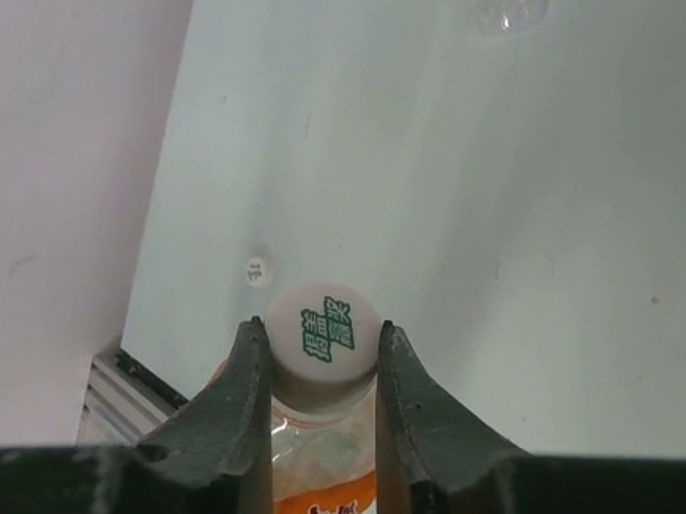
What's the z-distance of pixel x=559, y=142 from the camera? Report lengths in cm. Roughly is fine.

42 cm.

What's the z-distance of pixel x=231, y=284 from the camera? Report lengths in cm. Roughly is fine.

64 cm.

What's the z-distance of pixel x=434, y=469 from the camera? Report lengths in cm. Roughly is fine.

7 cm.

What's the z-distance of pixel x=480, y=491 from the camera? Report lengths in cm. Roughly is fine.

4 cm.

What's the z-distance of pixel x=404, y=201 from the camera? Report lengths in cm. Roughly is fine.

50 cm.

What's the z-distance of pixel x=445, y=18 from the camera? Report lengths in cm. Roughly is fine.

49 cm.

